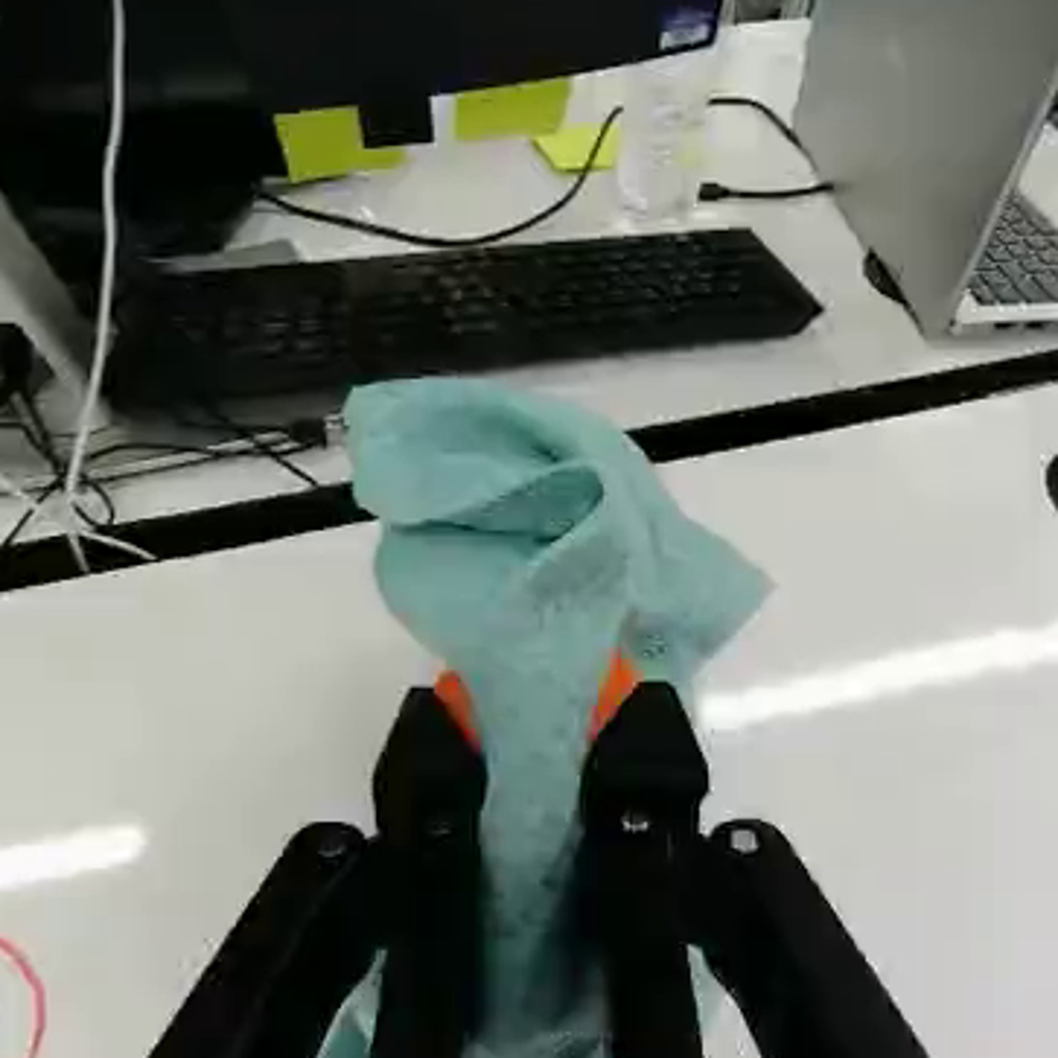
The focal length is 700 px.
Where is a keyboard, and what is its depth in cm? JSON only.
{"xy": [313, 327], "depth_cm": 41.9}
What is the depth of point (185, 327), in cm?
41.9
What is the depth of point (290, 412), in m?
0.41
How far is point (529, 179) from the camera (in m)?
0.59
